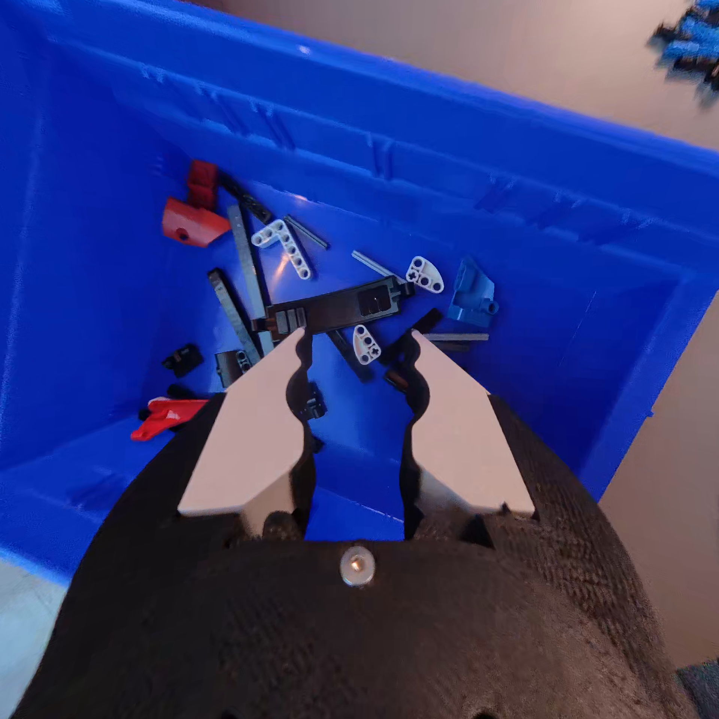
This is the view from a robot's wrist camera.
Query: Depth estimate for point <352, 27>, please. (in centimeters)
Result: 17.2 centimeters
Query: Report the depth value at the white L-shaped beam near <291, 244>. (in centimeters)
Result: 18.6 centimeters
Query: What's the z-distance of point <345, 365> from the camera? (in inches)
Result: 7.9 inches
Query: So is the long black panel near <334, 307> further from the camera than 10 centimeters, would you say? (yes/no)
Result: yes
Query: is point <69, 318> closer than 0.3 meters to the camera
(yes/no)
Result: yes
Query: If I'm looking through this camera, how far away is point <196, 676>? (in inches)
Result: 1.5 inches
